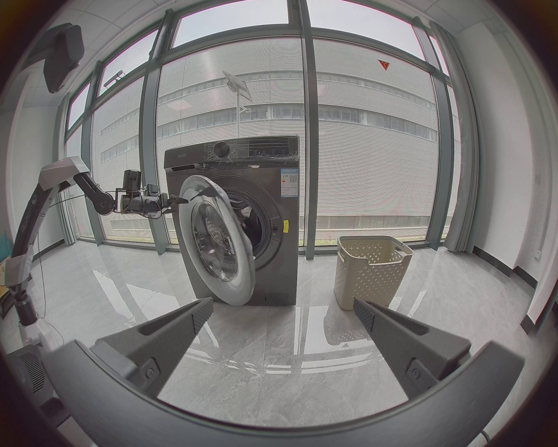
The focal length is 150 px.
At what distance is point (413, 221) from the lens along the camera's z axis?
1263 millimetres

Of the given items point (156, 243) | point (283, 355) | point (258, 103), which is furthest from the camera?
point (156, 243)

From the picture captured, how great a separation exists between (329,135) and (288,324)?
1.290 m

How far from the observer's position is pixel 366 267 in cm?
60.8

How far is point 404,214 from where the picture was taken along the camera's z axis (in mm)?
1238

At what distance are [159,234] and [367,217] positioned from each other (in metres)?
1.995

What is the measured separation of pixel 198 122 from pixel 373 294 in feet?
5.682

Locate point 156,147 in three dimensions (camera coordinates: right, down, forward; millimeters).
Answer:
(-1167, -726, 1109)

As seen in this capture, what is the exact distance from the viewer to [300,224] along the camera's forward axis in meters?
1.283

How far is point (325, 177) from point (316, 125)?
40.2cm

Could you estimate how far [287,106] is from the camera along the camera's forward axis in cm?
101.0

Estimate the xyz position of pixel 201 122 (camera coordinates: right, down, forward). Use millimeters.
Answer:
(-649, -853, 1052)

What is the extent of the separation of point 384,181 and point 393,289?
3.056 ft

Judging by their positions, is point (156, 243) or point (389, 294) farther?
point (156, 243)

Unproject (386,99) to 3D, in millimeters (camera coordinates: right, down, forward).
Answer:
(932, -1069, 907)

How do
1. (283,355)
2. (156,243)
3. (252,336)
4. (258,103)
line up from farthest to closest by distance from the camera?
(156,243) → (258,103) → (252,336) → (283,355)

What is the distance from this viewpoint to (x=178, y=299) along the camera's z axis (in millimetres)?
775

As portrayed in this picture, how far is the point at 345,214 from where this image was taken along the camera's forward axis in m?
1.248

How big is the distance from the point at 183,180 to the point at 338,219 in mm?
1171

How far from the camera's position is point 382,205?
1213 millimetres

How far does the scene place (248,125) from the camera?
106.5 centimetres

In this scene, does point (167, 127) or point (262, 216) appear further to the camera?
point (167, 127)
